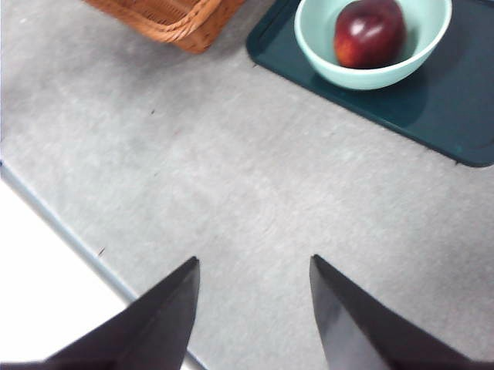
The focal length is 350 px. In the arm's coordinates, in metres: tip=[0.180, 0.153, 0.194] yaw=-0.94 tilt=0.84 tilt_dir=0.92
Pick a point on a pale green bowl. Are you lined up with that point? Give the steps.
Pale green bowl: pixel (370, 72)
Spot straight below the gripper: (318, 308)
Gap right in the image ~ 0.059 m
Gap up in the image ~ 0.165 m
Image right, in the arm's axes = (cos(yaw), sin(yaw)) = (cos(-0.94), sin(-0.94)) = (0.590, -0.808)
Image up, in the arm's axes = (-sin(yaw), cos(yaw)) = (0.808, 0.590)
Move = gap right * image right + gap up * image up = 0.059 * (0.590, -0.808) + 0.165 * (0.808, 0.590) = (0.168, 0.050) m
Target = tip + move = (0.180, 0.153) + (0.168, 0.050) = (0.348, 0.203) m
Length of the move = sqrt(0.168**2 + 0.050**2) = 0.175 m
Lined up (within 0.02 m)? 0.175 >= 0.02, so no
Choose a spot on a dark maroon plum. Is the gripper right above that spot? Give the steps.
Dark maroon plum: pixel (369, 31)
Spot straight below the gripper: (318, 308)
Gap right in the image ~ 0.063 m
Gap up in the image ~ 0.204 m
Image right, in the arm's axes = (cos(yaw), sin(yaw)) = (cos(-0.94), sin(-0.94)) = (0.590, -0.808)
Image up, in the arm's axes = (-sin(yaw), cos(yaw)) = (0.808, 0.590)
Move = gap right * image right + gap up * image up = 0.063 * (0.590, -0.808) + 0.204 * (0.808, 0.590) = (0.202, 0.069) m
Target = tip + move = (0.180, 0.153) + (0.202, 0.069) = (0.382, 0.222) m
Length of the move = sqrt(0.202**2 + 0.069**2) = 0.213 m
Lined up (within 0.02 m)? 0.213 >= 0.02, so no
